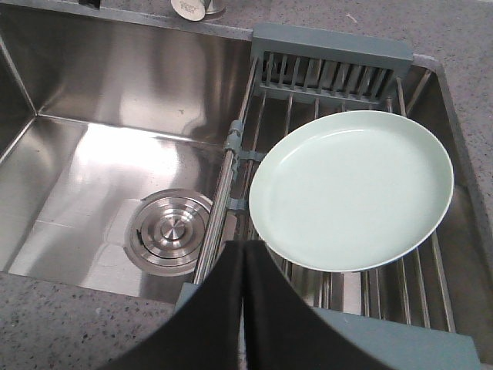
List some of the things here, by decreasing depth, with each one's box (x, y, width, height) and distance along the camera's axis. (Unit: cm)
stainless steel sink: [0, 5, 493, 359]; 63.4 cm
metal sink strainer: [126, 189, 86, 87]; 53.4 cm
gray dish drying rack: [193, 24, 262, 308]; 49.1 cm
white oval plate: [250, 111, 204, 161]; 37.3 cm

